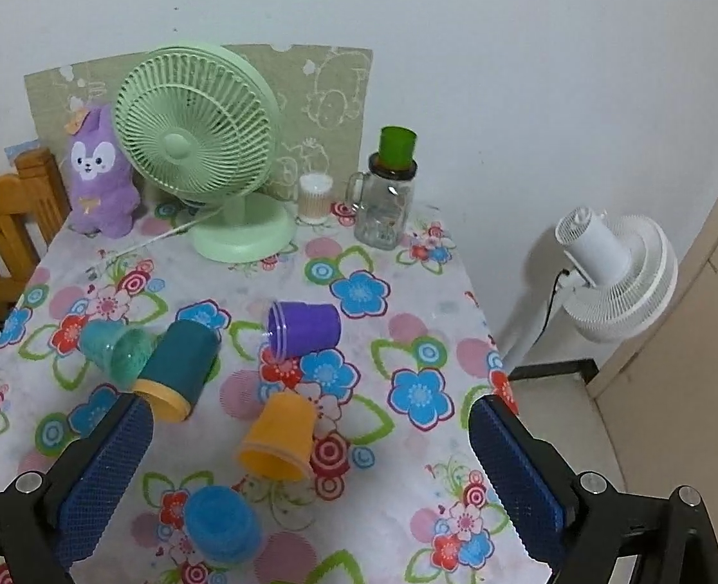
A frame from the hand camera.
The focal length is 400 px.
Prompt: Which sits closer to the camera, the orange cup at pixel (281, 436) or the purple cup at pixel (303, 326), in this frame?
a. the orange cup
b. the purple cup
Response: a.

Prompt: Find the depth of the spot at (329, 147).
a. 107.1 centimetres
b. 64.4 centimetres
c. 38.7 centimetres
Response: b.

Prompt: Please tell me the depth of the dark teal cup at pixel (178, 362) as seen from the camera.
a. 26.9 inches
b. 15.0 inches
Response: b.

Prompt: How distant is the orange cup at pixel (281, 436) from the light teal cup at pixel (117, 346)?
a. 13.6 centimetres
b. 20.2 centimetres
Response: b.

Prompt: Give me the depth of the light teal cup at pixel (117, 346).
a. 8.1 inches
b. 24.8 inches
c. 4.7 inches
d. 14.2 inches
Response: d.

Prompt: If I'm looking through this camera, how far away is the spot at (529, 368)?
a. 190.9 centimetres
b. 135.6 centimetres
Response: b.

